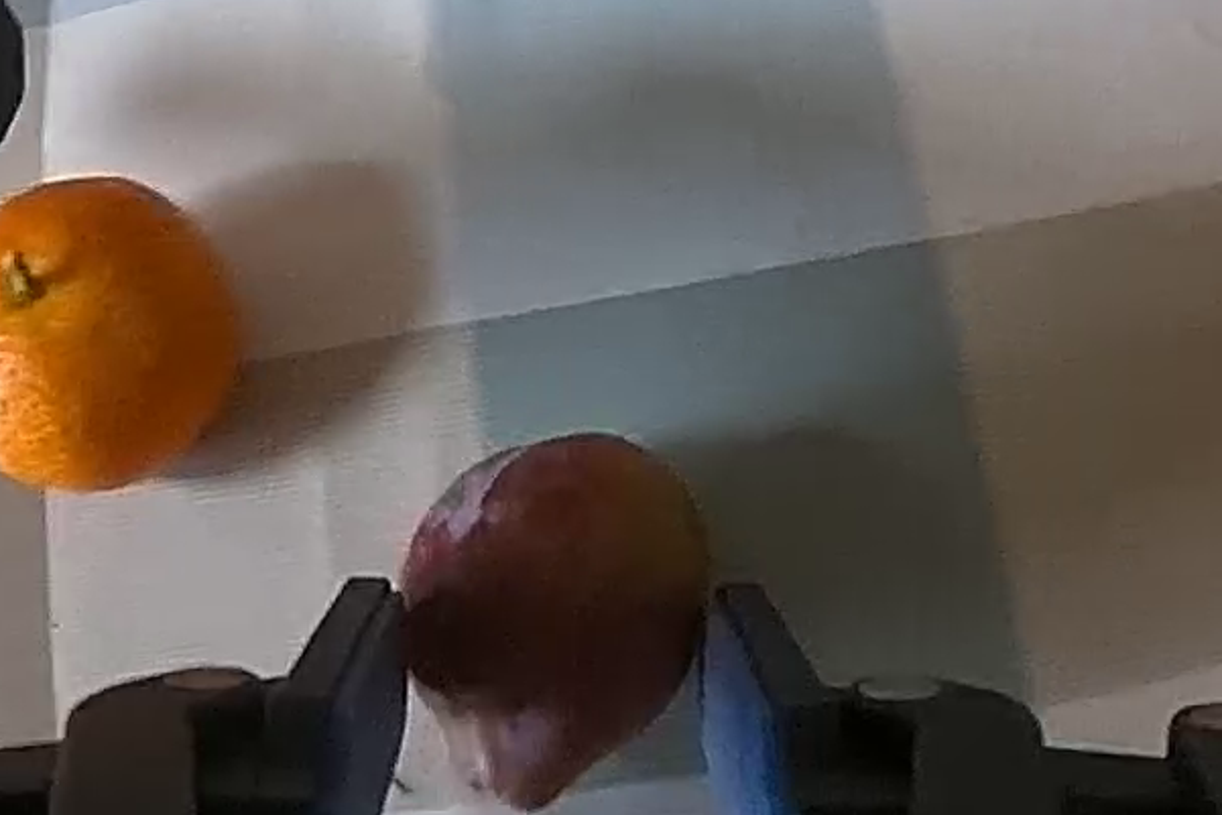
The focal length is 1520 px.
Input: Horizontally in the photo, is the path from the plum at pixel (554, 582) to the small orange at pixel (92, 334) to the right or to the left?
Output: Left
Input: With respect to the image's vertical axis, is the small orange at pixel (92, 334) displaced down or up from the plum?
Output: Up
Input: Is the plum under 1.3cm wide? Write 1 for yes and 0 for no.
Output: 0
